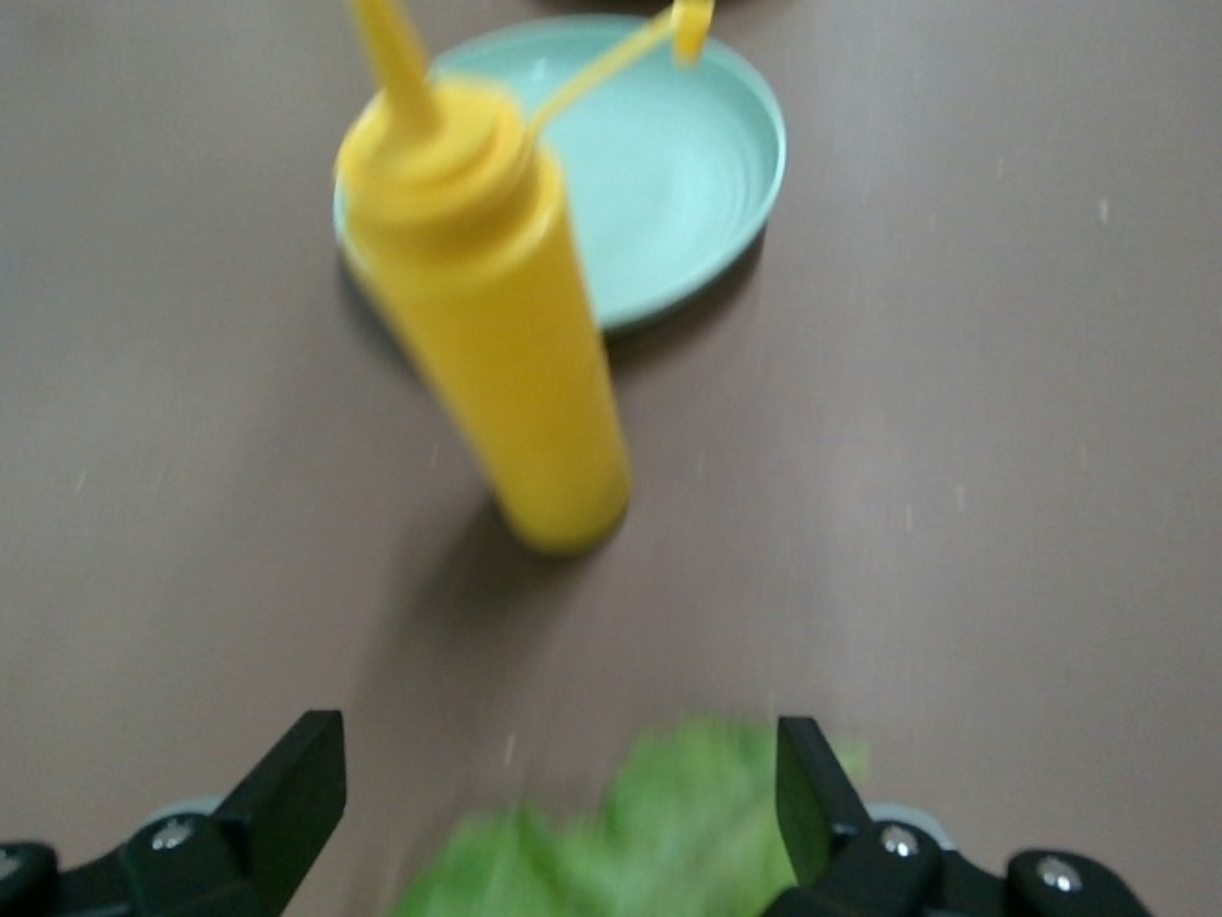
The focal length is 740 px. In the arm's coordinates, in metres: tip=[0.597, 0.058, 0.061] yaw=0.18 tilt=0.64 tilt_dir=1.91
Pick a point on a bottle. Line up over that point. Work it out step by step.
Bottle: pixel (451, 205)
Where the gripper would land: (606, 768)
Gap right in the image ≈ -0.008 m
Gap up in the image ≈ 0.078 m
Image right, in the arm's axes = (cos(yaw), sin(yaw)) = (cos(0.18), sin(0.18)) = (0.984, 0.179)
Image up, in the arm's axes = (-sin(yaw), cos(yaw)) = (-0.179, 0.984)
Move = gap right × image right + gap up × image up = -0.008 × (0.984, 0.179) + 0.078 × (-0.179, 0.984) = (-0.022, 0.075) m
Goal = tip + move = (0.597, 0.058) + (-0.022, 0.075) = (0.575, 0.133) m
Length of the move = √((-0.022)² + 0.075²) = 0.078 m
Lined up to begin with (within 0.02 m)? 0.078 ≥ 0.02, so no
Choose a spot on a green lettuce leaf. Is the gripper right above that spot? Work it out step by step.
Green lettuce leaf: pixel (680, 841)
Where the gripper would land: (606, 768)
Gap right in the image ≈ 0.022 m
Gap up in the image ≈ -0.020 m
Image right, in the arm's axes = (cos(yaw), sin(yaw)) = (cos(0.18), sin(0.18)) = (0.984, 0.179)
Image up, in the arm's axes = (-sin(yaw), cos(yaw)) = (-0.179, 0.984)
Move = gap right × image right + gap up × image up = 0.022 × (0.984, 0.179) + (-0.020) × (-0.179, 0.984) = (0.025, -0.016) m
Goal = tip + move = (0.597, 0.058) + (0.025, -0.016) = (0.622, 0.042) m
Length of the move = √(0.025² + (-0.016)²) = 0.030 m
Lined up (within 0.02 m)? 0.030 ≥ 0.02, so no
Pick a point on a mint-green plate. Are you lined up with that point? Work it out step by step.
Mint-green plate: pixel (673, 153)
Where the gripper would land: (606, 768)
Gap right in the image ≈ 0.034 m
Gap up in the image ≈ 0.265 m
Image right, in the arm's axes = (cos(yaw), sin(yaw)) = (cos(0.18), sin(0.18)) = (0.984, 0.179)
Image up, in the arm's axes = (-sin(yaw), cos(yaw)) = (-0.179, 0.984)
Move = gap right × image right + gap up × image up = 0.034 × (0.984, 0.179) + 0.265 × (-0.179, 0.984) = (-0.014, 0.267) m
Goal = tip + move = (0.597, 0.058) + (-0.014, 0.267) = (0.583, 0.325) m
Length of the move = √((-0.014)² + 0.267²) = 0.267 m
Lined up (within 0.02 m)? 0.267 ≥ 0.02, so no
